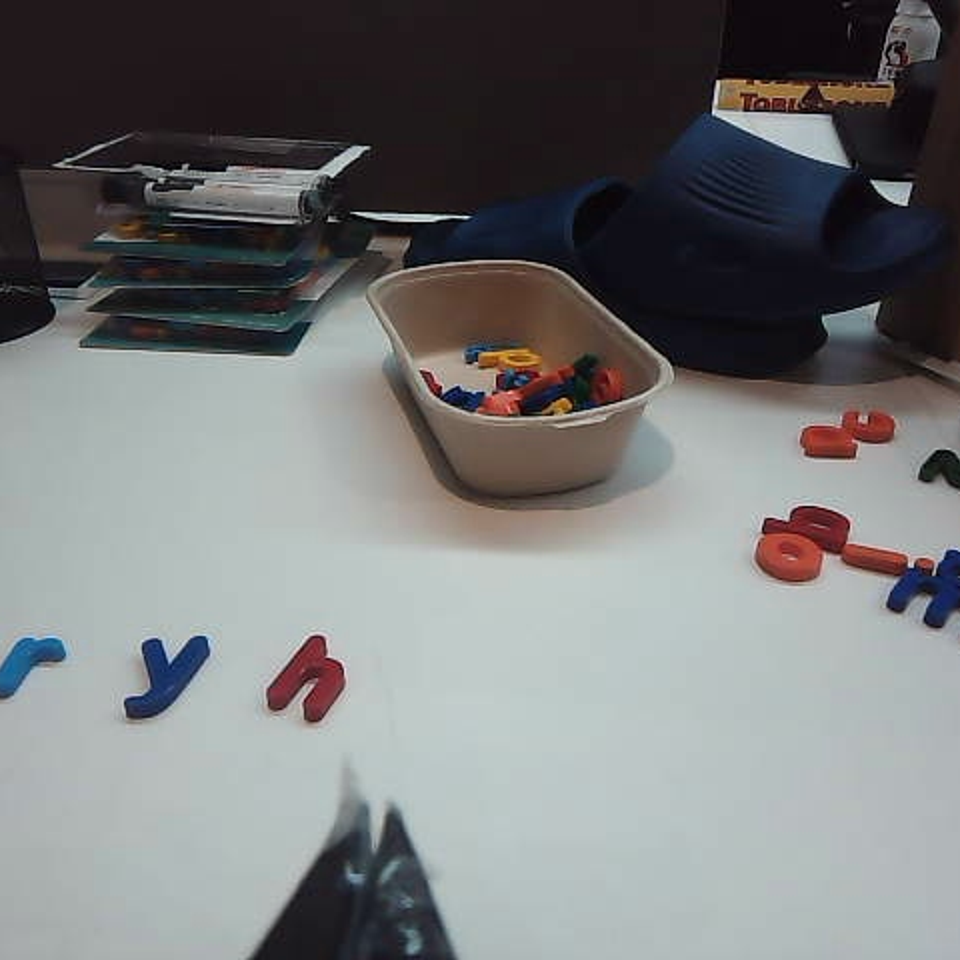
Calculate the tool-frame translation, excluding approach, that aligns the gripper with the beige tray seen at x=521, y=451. To center the beige tray seen at x=521, y=451 on the tool axis, the gripper moves 3.0 centimetres to the right and 10.4 centimetres down.
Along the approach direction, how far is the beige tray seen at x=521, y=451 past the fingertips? Along the tool axis, the beige tray seen at x=521, y=451 sits beyond the tool tip by 26.3 centimetres.
